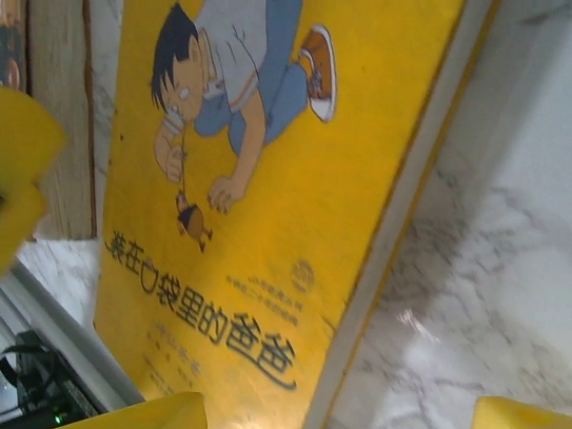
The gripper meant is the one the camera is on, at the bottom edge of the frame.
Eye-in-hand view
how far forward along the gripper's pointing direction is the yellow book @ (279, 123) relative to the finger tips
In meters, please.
0.053 meters

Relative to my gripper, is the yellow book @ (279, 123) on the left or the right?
left

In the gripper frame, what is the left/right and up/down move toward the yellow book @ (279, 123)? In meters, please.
0.017 meters left, 0.057 meters up

